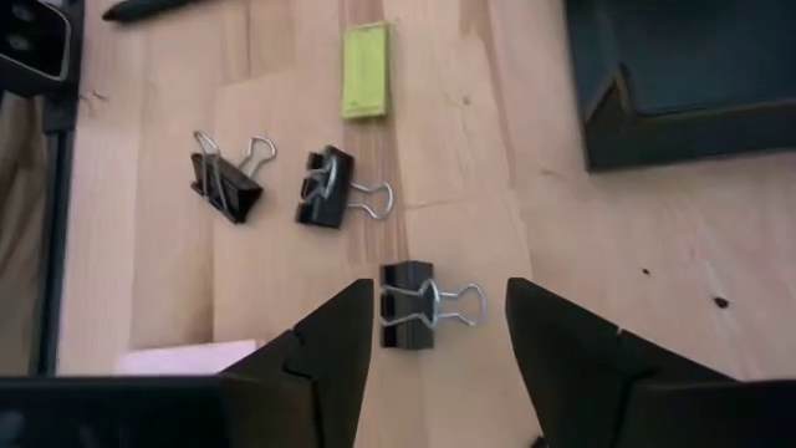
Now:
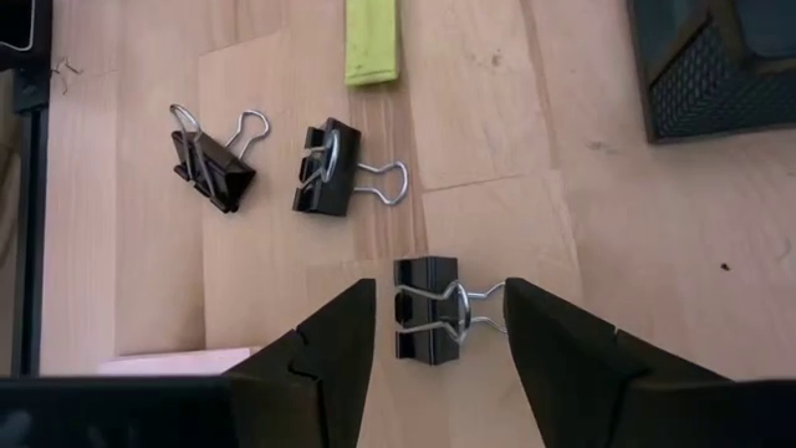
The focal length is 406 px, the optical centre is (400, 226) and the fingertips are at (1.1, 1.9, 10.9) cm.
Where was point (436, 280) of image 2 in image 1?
[415, 281]
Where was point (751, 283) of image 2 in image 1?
[665, 284]
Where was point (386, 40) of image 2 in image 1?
[377, 82]
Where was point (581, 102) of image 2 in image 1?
[535, 136]
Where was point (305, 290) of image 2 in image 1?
[303, 290]
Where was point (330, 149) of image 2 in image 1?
[329, 171]
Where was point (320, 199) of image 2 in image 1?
[319, 213]
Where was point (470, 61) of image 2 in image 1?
[446, 101]
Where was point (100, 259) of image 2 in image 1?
[118, 264]
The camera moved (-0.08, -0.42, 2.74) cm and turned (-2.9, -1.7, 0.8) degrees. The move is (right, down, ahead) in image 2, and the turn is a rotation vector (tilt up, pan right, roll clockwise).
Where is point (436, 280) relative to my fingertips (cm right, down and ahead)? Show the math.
Match in image 1: (415, 281)
Lens distortion: small
Without the rotation = (415, 281) rotated by (2.9, 1.7, -0.8) degrees = (428, 260)
Parallax in y = 260 - 280 = -20 px
Pixels from centre = 260 - 226 = 34 px
Depth = (focal length · move down - pixels from centre · move ahead) / parallax = (406 · (-0.42) - 34 · 2.74) / (-20) = (-170.52 - 93.16) / (-20) = -263.68 / (-20) = 13.2 cm
Right of the camera = (x - centre x) · depth / focal length = (436 - 400) · 13.2 / 406 = 1.2 cm
Down from the camera = (y - centre y) · depth / focal length = (280 - 226) · 13.2 / 406 = 1.8 cm
From the fingertips = (right, down, depth) - fingertips = (1.2, 1.8, 13.2) - (1.1, 1.9, 10.9) = (0.1, -0.1, 2.3) cm
Between the fingers? no
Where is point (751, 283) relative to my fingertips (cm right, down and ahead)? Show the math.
Match in image 1: (665, 284)
Lens distortion: small
Without the rotation = (665, 284) rotated by (2.9, 1.7, -0.8) degrees = (682, 260)
Parallax in x = 682 - 751 = -69 px
Pixels from centre = 682 - 400 = 282 px
Depth = (focal length · move right - pixels from centre · move ahead) / parallax = (406 · (-0.08) - 282 · 2.74) / (-69) = (-32.48 - 772.68) / (-69) = -805.16 / (-69) = 11.7 cm
Right of the camera = (x - centre x) · depth / focal length = (751 - 400) · 11.7 / 406 = 10.1 cm
Down from the camera = (y - centre y) · depth / focal length = (283 - 226) · 11.7 / 406 = 1.6 cm
From the fingertips = (right, down, depth) - fingertips = (10.1, 1.6, 11.7) - (1.1, 1.9, 10.9) = (9.0, -0.3, 0.8) cm
Between the fingers? no
